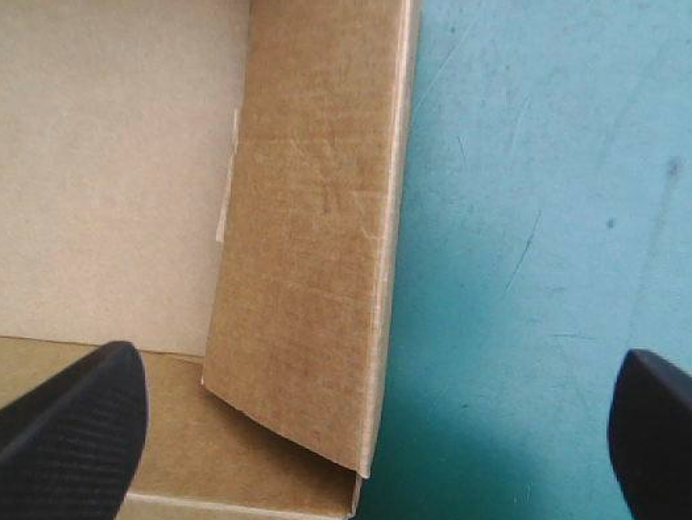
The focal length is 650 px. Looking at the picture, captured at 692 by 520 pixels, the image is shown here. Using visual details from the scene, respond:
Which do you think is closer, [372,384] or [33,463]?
[33,463]

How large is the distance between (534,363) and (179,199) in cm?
18.2

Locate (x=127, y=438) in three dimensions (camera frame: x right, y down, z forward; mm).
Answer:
(-38, 31, 117)

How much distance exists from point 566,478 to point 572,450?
1.3cm

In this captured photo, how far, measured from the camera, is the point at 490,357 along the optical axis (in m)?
0.300

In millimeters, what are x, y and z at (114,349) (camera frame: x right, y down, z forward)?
(-40, 15, 116)

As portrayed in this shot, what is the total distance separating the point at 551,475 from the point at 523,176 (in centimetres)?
13.6

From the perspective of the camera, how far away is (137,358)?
0.397ft

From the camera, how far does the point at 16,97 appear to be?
0.319 metres

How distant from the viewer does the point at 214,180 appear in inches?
12.23

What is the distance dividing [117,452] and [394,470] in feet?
0.695

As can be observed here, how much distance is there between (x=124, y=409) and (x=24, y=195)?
242mm

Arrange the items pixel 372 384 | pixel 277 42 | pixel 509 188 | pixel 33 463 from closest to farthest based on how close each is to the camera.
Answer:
pixel 33 463
pixel 372 384
pixel 277 42
pixel 509 188

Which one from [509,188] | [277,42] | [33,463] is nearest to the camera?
[33,463]

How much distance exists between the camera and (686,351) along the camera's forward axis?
0.290m

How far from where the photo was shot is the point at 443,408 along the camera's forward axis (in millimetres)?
303

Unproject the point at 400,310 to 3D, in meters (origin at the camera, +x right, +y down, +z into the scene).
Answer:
(0.025, 0.024, 0.305)

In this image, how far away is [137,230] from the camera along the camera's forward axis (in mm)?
315

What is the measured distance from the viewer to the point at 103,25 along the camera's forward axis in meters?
0.314

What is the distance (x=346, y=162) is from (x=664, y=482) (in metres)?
0.130

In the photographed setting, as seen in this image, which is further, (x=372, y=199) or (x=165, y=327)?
(x=165, y=327)

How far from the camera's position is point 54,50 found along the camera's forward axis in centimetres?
31.6

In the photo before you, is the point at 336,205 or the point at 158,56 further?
the point at 158,56
